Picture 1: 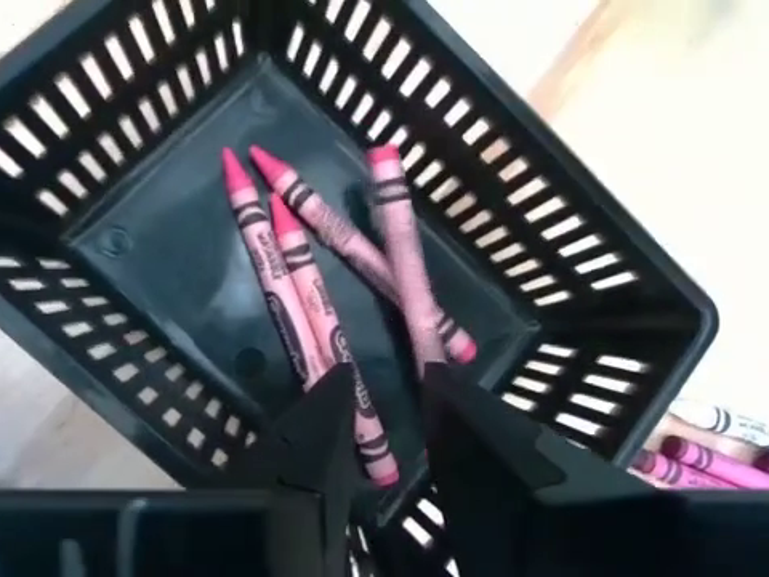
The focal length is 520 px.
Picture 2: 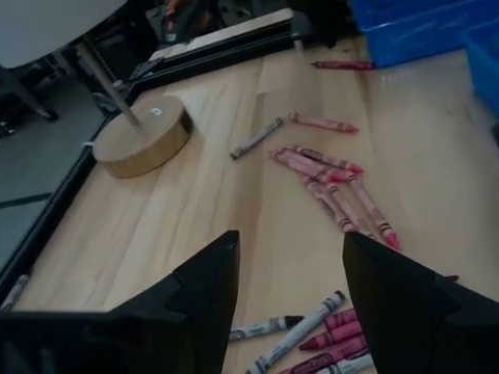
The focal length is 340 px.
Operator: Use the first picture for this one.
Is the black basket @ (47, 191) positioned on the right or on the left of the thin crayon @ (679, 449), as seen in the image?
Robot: left
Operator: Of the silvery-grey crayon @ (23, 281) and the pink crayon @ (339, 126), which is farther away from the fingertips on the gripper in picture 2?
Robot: the silvery-grey crayon
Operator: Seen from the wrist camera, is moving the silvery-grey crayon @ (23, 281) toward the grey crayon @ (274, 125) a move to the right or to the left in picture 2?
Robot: right
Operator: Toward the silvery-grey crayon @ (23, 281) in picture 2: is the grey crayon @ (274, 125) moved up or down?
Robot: down
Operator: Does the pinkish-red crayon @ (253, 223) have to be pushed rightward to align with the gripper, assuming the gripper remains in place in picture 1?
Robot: yes
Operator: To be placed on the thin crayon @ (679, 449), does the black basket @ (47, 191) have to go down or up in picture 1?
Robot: down
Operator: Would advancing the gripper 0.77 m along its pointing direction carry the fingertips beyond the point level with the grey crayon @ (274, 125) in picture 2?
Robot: yes
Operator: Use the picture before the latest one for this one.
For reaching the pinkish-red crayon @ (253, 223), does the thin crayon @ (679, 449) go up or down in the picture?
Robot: up
